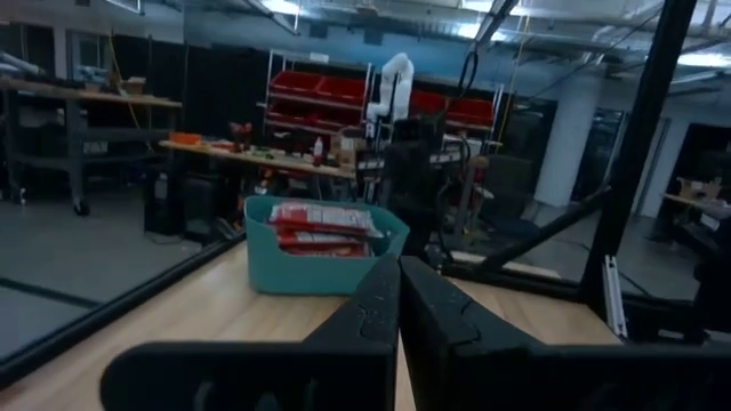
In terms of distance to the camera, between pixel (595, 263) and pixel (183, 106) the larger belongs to pixel (183, 106).
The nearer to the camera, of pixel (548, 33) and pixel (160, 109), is pixel (160, 109).
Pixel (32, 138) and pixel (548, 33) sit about 5.21 metres from each other.
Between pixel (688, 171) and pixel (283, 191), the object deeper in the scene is pixel (688, 171).
